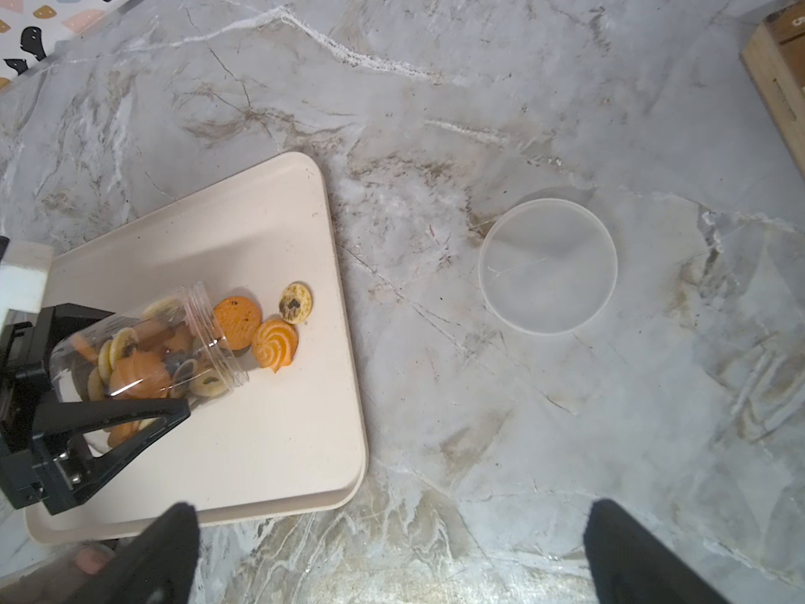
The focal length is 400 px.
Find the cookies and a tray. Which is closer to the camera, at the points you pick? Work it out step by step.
Cookies: pixel (275, 343), depth ≈ 32.0 cm
Tray: pixel (231, 233), depth ≈ 36.8 cm
Comparison: 32.0 < 36.8
Closer: cookies
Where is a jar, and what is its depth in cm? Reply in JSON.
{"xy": [199, 314], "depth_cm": 28.1}
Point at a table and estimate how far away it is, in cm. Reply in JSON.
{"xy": [513, 90], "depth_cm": 29.8}
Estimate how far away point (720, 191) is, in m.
0.244
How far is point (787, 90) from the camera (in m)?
0.221
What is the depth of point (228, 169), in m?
0.385
